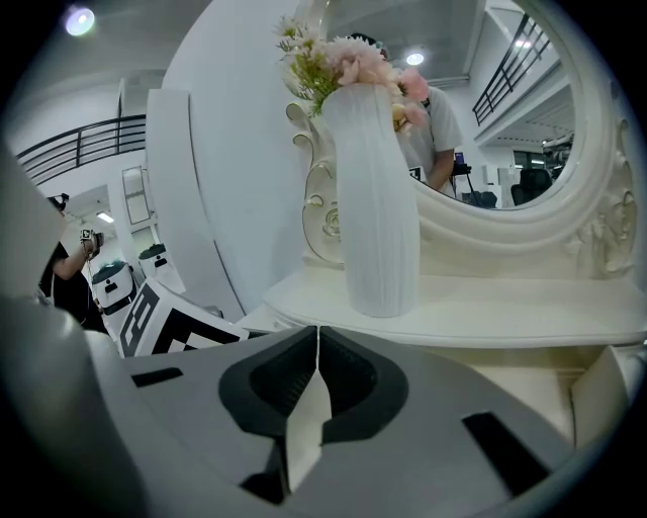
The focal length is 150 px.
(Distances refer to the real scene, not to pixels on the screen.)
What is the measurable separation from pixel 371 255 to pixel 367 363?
98 millimetres

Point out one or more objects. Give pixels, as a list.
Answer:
- oval mirror [525,121]

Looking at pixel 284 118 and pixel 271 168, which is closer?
pixel 284 118

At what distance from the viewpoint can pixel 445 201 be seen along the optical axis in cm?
16.3

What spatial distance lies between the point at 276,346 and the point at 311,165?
0.27m

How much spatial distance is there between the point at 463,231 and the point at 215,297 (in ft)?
3.40

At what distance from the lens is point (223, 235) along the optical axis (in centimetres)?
64.5

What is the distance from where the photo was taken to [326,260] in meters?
0.30

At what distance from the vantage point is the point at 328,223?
25.5 centimetres

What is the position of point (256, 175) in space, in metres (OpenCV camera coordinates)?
(-0.185, -0.223, 0.379)

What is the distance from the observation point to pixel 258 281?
60.3cm

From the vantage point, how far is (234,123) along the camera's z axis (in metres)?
0.35

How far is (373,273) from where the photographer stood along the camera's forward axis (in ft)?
0.48

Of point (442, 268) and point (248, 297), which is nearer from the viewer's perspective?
point (442, 268)

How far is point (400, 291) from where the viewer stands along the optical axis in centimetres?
14.3

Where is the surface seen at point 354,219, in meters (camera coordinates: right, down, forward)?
(0.031, -0.036, 0.146)

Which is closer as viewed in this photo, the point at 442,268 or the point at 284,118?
the point at 442,268

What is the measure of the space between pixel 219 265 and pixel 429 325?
0.94 m
